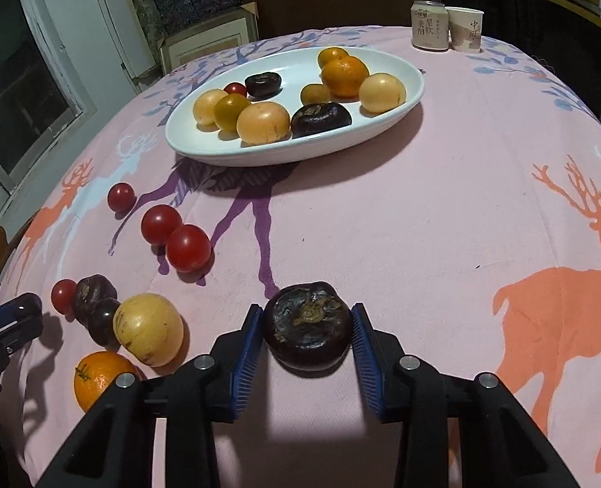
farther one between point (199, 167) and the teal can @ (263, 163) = Teal can not found.
point (268, 235) distance to camera = 0.168 m.
spatial distance point (190, 77) to point (435, 355) = 0.599 m.
